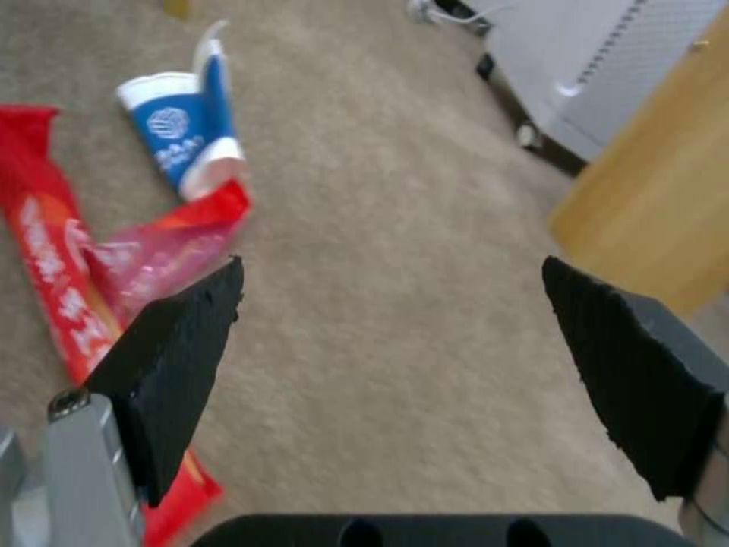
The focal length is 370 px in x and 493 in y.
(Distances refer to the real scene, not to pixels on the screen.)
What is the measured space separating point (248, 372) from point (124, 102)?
206mm

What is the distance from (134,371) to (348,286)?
11.36 inches

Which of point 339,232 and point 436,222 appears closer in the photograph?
point 339,232

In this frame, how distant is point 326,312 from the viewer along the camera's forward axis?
0.325 meters

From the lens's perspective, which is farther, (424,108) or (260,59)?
(424,108)

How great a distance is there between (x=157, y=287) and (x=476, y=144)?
665 millimetres

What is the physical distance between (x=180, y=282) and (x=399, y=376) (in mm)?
186

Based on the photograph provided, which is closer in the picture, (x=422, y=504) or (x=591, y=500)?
(x=422, y=504)

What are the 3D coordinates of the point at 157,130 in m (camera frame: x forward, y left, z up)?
(0.302, 0.171, 0.088)

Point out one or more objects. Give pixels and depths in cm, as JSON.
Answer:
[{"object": "red bar wrapper", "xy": [53, 281], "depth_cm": 20.2}]

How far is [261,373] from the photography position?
26.5cm

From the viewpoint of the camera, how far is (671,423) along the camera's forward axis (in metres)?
0.078

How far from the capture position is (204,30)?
448 mm

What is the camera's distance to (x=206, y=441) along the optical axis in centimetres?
22.4

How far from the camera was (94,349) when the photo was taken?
197mm

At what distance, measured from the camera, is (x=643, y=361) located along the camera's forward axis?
0.085 metres

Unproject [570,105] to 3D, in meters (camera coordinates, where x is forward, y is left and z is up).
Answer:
(0.837, -0.468, 0.287)

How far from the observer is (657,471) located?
81 millimetres
